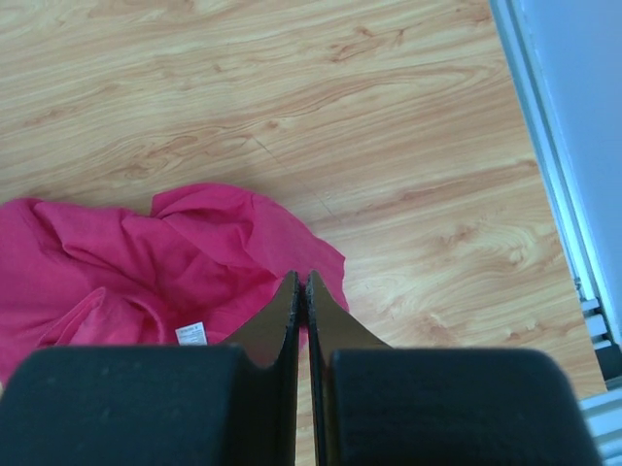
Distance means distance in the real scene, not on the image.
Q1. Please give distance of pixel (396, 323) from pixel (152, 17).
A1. around 41.0 cm

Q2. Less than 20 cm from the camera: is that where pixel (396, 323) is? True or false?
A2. false

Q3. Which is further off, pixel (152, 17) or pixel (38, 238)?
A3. pixel (152, 17)

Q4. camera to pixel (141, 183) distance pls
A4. around 38.6 cm

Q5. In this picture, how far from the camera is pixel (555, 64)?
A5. around 42.2 cm

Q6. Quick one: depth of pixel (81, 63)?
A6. around 38.7 cm

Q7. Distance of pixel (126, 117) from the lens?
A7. around 38.7 cm

